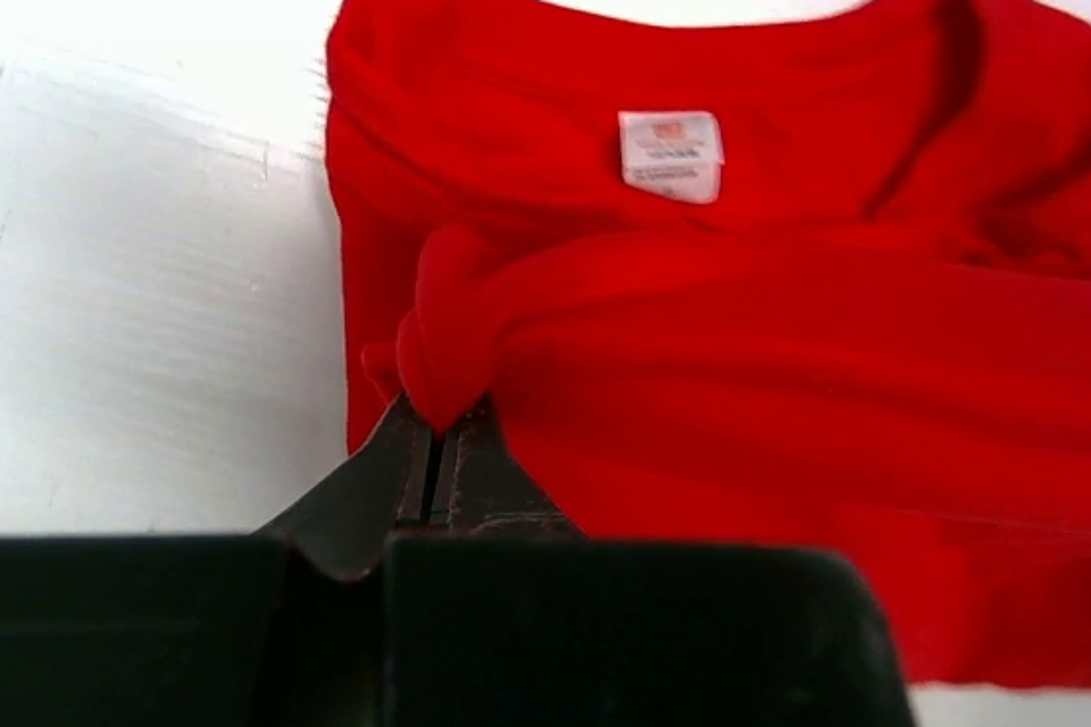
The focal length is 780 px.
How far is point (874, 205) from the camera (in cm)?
23.1
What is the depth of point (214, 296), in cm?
21.6
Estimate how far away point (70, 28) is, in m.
0.199
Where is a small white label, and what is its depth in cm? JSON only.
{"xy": [674, 157], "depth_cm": 21.3}
